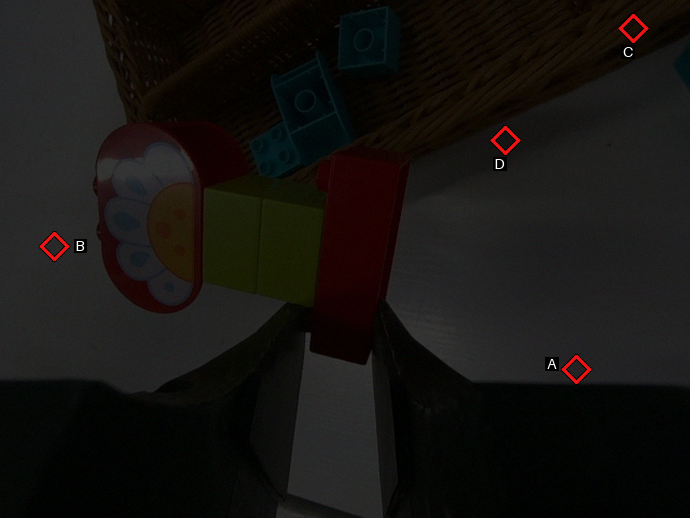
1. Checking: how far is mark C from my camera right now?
16.5 cm.
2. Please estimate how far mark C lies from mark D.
8.6 cm.
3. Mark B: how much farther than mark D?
18.6 cm.
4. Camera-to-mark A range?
23.4 cm.
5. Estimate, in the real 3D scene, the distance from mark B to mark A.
48.0 cm.
